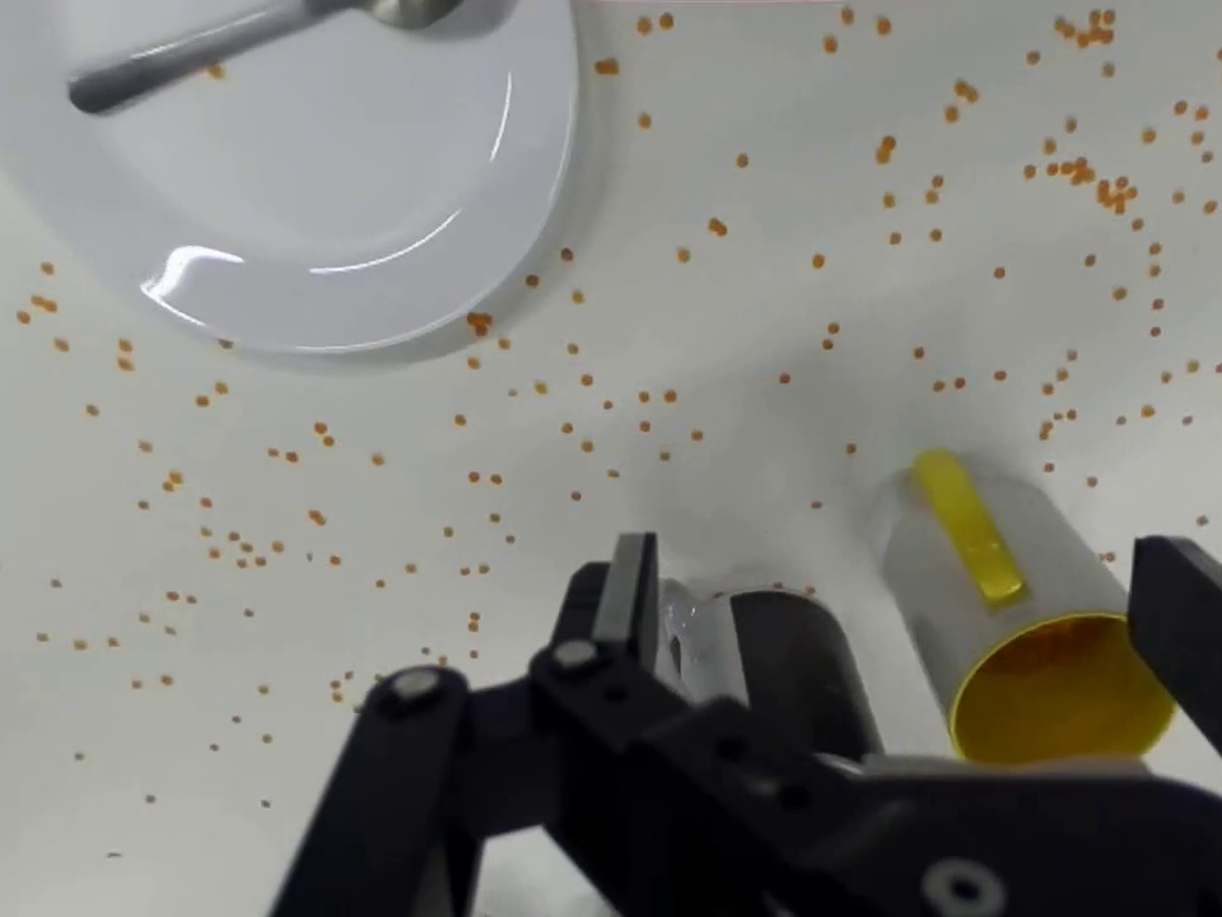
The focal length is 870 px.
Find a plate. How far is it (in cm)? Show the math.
Position in the image: (337, 167)
Opposite edges: (9, 177), (568, 177)
Span in the image = 568 - 9 = 559 px
Physical span ≈ 17.9 cm
Depth = focal length × physical span / span in the image = 870 × 17.9 / 559 = 27.9 cm
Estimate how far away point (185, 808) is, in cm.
42.2
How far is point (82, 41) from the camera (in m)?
0.27
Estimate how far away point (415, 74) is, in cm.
28.2
